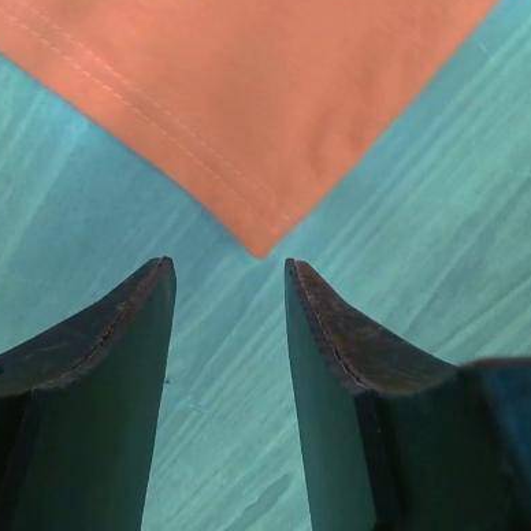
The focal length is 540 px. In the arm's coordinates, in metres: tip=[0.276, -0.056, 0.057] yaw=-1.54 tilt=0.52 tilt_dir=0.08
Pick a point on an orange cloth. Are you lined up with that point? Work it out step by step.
Orange cloth: pixel (247, 23)
Going straight down, the gripper lands at: (236, 210)
Gap right in the image: about 0.005 m
Gap up in the image: about 0.063 m
Image right, in the arm's axes = (cos(yaw), sin(yaw)) = (cos(-1.54), sin(-1.54)) = (0.031, -1.000)
Image up, in the arm's axes = (-sin(yaw), cos(yaw)) = (1.000, 0.031)
Move = gap right * image right + gap up * image up = 0.005 * (0.031, -1.000) + 0.063 * (1.000, 0.031) = (0.063, -0.003) m
New position = tip + move = (0.276, -0.056) + (0.063, -0.003) = (0.339, -0.059) m
Distance to move = sqrt(0.063^2 + (-0.003)^2) = 0.063 m
Lined up (within 0.02 m)? 0.063 >= 0.02, so no
